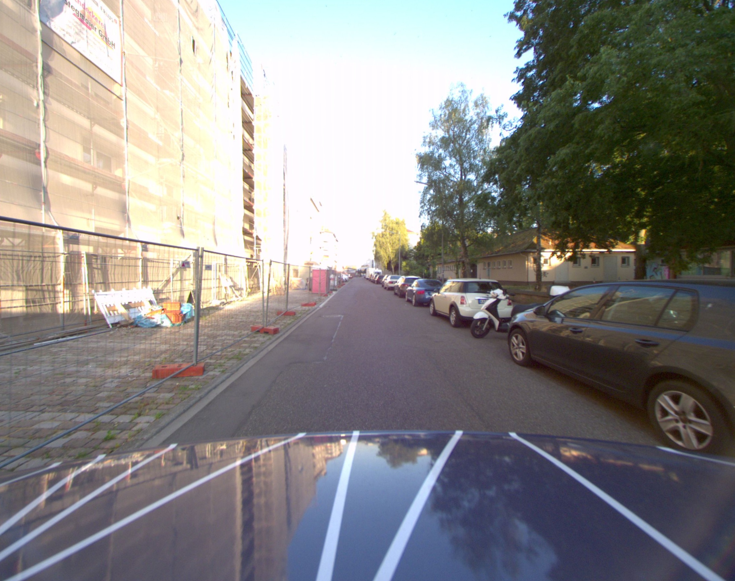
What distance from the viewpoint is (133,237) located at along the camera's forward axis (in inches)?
454

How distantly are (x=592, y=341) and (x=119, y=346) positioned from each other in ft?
29.2

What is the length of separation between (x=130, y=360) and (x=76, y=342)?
93.4 inches

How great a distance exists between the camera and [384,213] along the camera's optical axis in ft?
231

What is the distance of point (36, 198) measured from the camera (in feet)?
26.1

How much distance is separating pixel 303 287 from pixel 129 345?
23.0 m

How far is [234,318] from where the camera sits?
442 inches

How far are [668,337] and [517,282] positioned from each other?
28719mm

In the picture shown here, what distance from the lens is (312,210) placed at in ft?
165

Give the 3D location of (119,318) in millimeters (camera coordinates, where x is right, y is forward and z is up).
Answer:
(-6874, 8211, -771)

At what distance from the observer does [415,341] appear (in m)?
7.67

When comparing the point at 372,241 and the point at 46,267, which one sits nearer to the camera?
the point at 46,267

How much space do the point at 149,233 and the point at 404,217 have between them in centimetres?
6764

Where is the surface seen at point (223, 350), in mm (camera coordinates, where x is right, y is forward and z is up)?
(-3275, 6816, -1352)

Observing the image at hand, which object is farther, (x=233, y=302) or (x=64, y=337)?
(x=233, y=302)

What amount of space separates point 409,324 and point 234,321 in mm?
6075

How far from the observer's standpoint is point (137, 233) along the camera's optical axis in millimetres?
11739

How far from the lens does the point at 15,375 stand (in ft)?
15.9

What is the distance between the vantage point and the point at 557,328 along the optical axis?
4.30 metres

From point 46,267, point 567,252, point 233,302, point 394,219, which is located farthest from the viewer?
point 394,219

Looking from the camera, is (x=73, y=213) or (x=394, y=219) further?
(x=394, y=219)

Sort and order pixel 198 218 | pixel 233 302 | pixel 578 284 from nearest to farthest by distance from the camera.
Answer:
pixel 198 218 → pixel 233 302 → pixel 578 284

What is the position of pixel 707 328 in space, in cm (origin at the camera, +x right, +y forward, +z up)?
(274, 257, -30)
